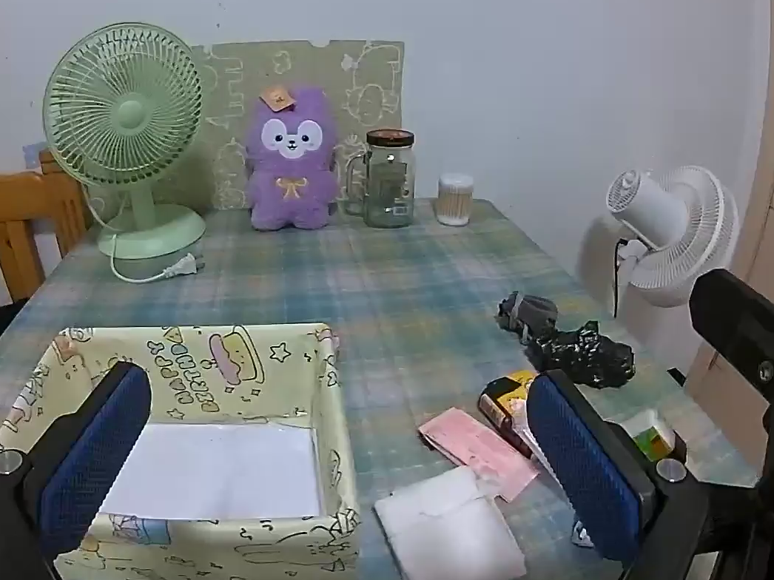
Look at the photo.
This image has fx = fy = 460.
The purple plush toy located at [291, 181] and the pink paper located at [472, 444] are 0.462 metres apart.
The yellow cartoon-print box located at [209, 374] and the white cloth located at [451, 541] are 0.194 metres apart.
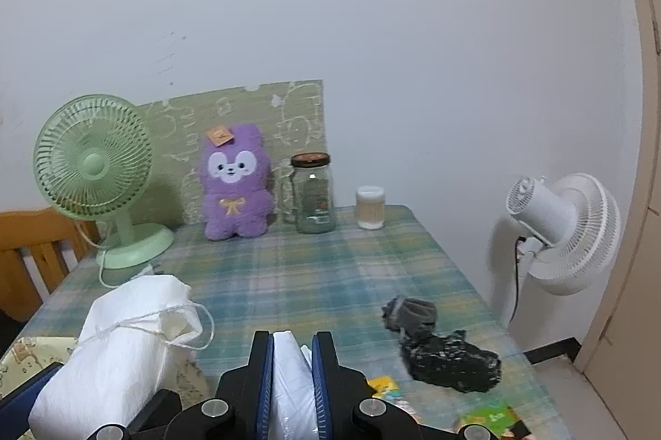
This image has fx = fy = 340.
The green fan located at [93, 155] and the purple plush located at [234, 170] are 0.257 metres apart.
